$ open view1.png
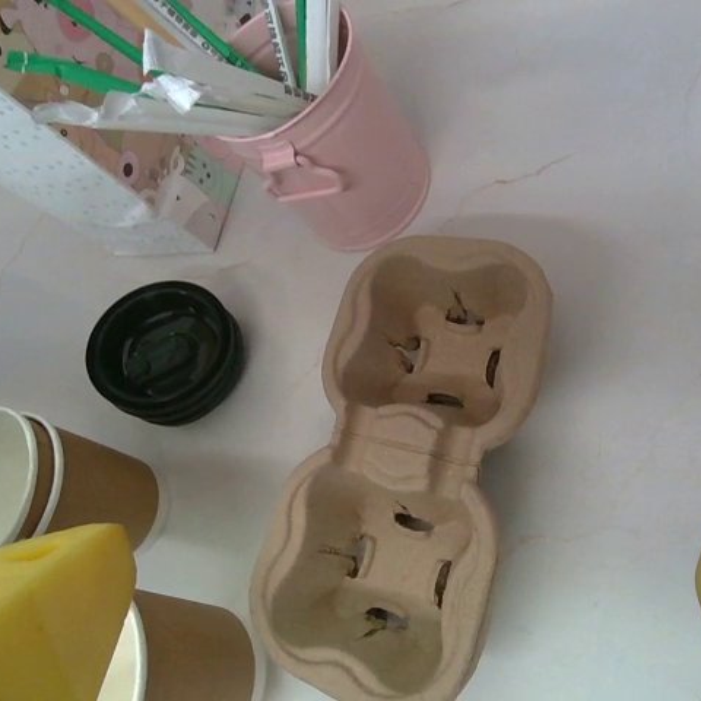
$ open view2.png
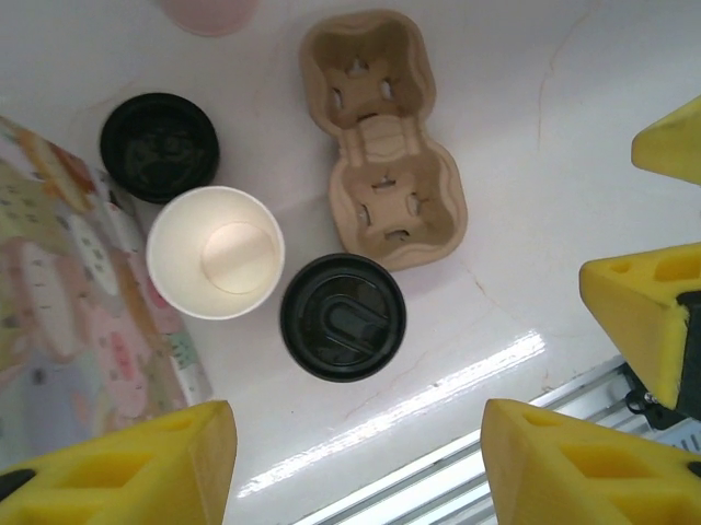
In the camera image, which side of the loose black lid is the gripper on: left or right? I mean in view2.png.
right
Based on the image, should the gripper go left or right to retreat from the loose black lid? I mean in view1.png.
right
